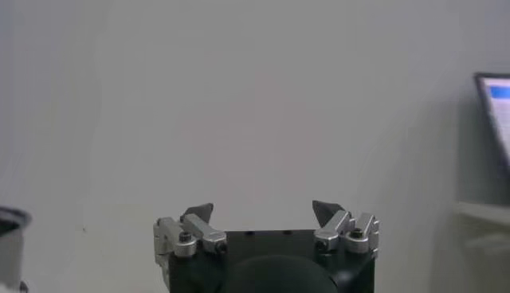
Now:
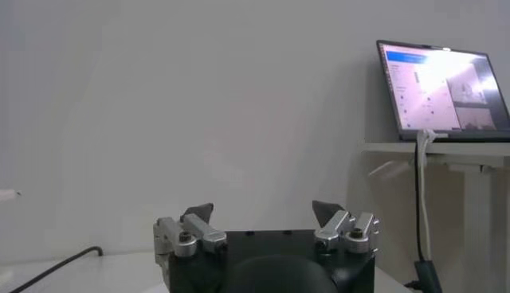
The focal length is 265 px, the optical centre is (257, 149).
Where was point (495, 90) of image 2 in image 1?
out of view
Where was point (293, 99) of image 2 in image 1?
[365, 147]
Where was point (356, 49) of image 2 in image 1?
[446, 87]
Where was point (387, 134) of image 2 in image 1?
[492, 192]
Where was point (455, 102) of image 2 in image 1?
out of view
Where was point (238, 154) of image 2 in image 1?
[298, 209]
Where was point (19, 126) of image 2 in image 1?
[90, 171]
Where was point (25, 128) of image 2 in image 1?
[95, 174]
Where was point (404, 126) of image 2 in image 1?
out of view
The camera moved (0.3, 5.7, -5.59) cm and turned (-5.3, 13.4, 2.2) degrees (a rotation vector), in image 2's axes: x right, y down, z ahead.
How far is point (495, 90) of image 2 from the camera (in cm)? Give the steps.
Match in image 1: out of view, so can't triangulate
Estimated depth ≈ 71.7 cm
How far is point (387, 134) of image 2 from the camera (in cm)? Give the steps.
Match in image 1: (492, 192)
Lens distortion: small
With the camera's turn undone = (492, 192) rotated by (5.3, -13.4, -2.2) degrees = (398, 156)
Shift in y = 156 - 134 = 22 px
Pixels from centre = 156 - 149 = 7 px
Depth = (focal length * move down - pixels from centre * move ahead) / shift = (265 * 5.7 - 7 * (-5.59)) / 22 = (1510.5 - (-39.13)) / 22 = 1549.63 / 22 = 70.4 cm
